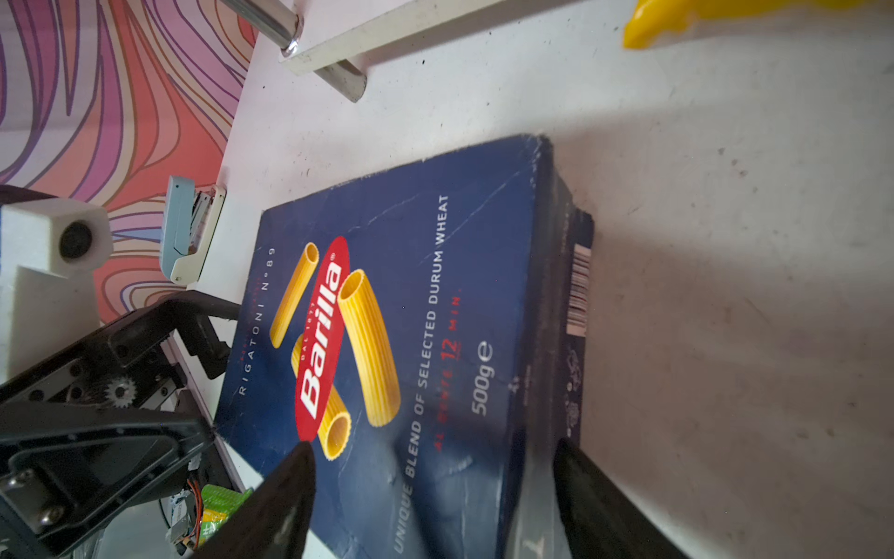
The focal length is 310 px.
Along the tool axis, the barcode near x=578, y=290 sits beyond the tool tip by 46 millimeters.
To line up on the barcode near x=578, y=290, the camera view shows the gripper should go up.
The lateral correction needed for the barcode near x=578, y=290 is to the right.
